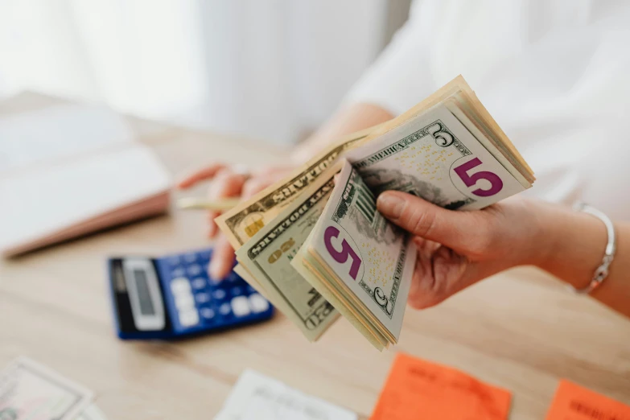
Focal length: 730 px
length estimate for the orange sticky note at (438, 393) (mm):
75
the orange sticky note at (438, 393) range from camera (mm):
433
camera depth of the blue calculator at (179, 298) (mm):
498
